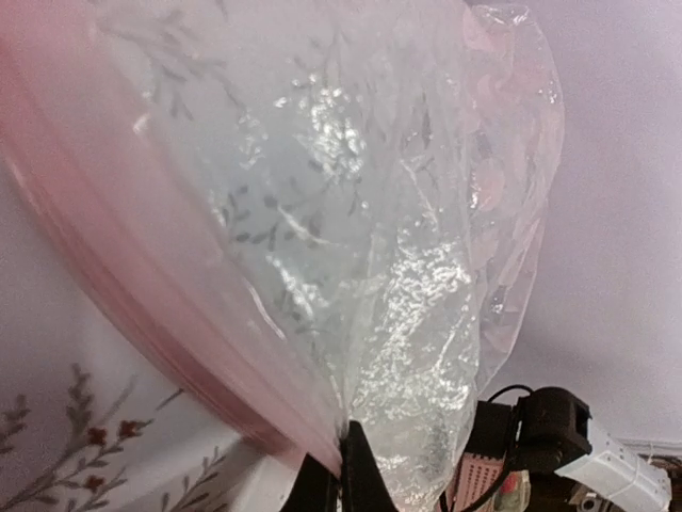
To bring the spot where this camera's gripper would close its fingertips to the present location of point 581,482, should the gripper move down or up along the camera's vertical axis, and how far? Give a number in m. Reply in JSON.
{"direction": "down", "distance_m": 0.200}

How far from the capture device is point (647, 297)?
395 millimetres

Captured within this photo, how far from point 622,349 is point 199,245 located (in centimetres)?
63.1

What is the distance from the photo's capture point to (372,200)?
0.427ft

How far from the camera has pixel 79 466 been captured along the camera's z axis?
44mm

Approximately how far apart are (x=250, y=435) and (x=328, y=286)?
49 mm

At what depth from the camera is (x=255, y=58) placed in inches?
3.04

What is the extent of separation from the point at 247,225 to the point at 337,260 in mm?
39

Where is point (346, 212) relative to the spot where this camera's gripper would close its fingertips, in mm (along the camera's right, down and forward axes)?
(3, -64, 24)

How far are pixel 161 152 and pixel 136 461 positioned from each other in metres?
0.06

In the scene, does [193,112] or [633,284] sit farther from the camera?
[633,284]

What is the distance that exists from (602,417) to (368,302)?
2.209ft

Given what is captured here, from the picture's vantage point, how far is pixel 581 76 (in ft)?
1.09

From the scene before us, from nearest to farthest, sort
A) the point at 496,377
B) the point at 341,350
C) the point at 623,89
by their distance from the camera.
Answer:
1. the point at 341,350
2. the point at 623,89
3. the point at 496,377

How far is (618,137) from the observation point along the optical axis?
336mm

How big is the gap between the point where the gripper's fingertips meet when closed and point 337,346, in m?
0.03

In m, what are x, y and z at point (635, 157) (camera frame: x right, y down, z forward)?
(0.368, -0.116, 0.334)

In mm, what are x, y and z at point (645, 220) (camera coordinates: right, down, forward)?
(405, -41, 359)

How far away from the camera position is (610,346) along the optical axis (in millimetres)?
453

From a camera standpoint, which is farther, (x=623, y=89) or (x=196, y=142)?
(x=623, y=89)

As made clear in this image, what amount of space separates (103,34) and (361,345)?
11.5cm

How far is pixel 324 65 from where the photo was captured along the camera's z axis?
4.01 inches

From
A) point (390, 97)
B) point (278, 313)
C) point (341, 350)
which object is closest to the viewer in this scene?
point (278, 313)

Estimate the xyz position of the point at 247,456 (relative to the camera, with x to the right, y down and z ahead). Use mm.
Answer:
(-24, 54, 83)

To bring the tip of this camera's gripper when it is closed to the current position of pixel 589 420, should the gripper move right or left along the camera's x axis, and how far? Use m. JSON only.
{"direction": "right", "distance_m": 0.274}

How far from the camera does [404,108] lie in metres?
0.15

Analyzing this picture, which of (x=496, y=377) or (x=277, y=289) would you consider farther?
(x=496, y=377)
